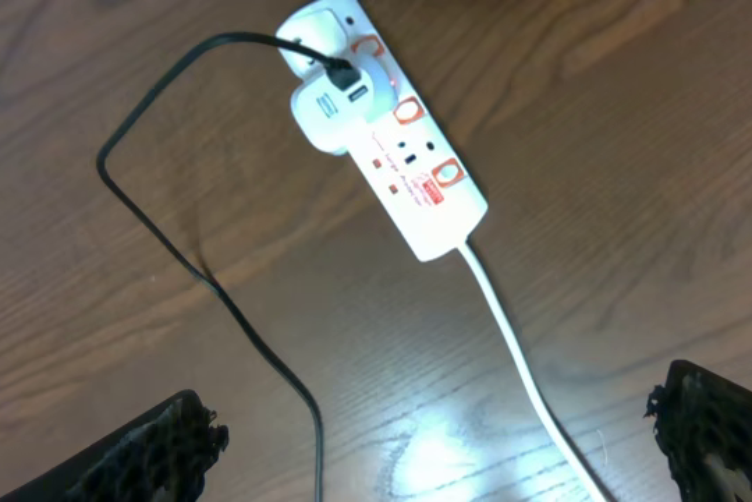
### left or right of the jaws: the white adapter near (368,120)
Answer in JSON.
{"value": "left"}

### In the gripper's camera frame: up or down to point at the white adapter near (368,120)? Answer in JSON.
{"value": "up"}

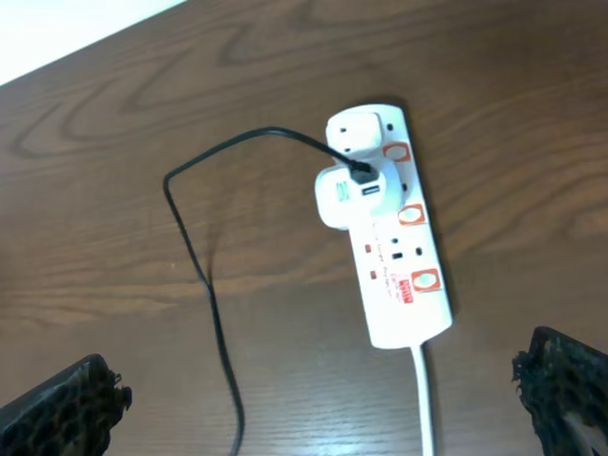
### left or right of the jaws: the white adapter near (376,209)
Answer in JSON.
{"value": "right"}

